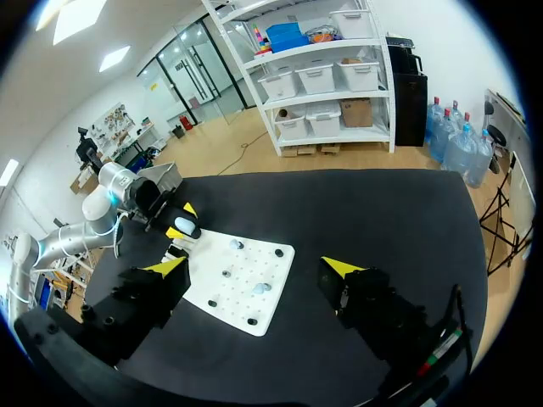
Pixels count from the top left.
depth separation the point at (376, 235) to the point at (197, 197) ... 26.5 centimeters.
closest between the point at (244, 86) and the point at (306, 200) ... The point at (306, 200).
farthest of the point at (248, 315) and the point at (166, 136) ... The point at (166, 136).
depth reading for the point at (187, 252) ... 36.2 centimeters.
